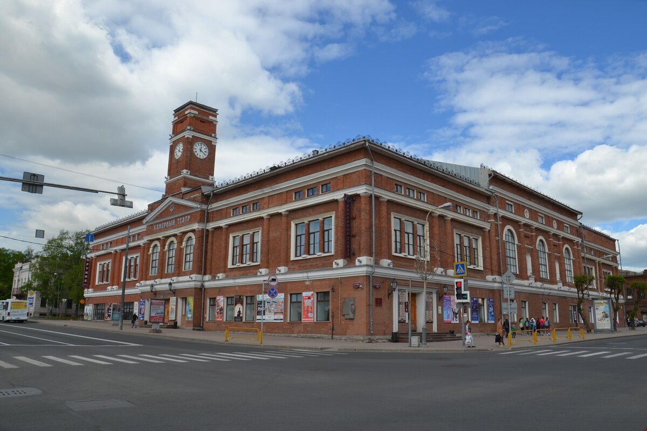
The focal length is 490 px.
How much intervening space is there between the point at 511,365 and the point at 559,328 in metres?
35.5

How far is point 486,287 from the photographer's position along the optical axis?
41188mm

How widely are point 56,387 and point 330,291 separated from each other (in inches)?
881

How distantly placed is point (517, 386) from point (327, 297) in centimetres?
2143

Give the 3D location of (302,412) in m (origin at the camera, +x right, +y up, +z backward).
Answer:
(-0.37, -3.41, -8.50)

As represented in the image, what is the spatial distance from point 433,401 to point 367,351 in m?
15.5

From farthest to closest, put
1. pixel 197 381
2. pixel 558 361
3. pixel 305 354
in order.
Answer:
pixel 305 354 > pixel 558 361 > pixel 197 381

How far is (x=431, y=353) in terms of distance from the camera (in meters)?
23.8

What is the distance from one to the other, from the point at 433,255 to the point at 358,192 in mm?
8565

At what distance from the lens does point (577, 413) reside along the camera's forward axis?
8594 millimetres

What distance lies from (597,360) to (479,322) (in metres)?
21.1

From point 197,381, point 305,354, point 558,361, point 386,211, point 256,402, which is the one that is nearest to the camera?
point 256,402

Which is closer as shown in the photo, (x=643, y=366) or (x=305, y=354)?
(x=643, y=366)

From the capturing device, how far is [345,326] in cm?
3083

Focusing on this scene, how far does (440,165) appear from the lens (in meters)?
44.4

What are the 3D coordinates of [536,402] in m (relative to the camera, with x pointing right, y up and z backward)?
(4.19, -3.68, -9.70)

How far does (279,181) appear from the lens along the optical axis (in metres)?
37.9

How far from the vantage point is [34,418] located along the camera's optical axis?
789cm

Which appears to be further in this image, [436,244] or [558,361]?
[436,244]

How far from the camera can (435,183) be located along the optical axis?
37719 mm

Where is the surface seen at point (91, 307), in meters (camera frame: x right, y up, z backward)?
(-30.26, -11.99, -64.25)

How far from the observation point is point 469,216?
40875mm

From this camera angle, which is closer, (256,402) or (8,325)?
(256,402)
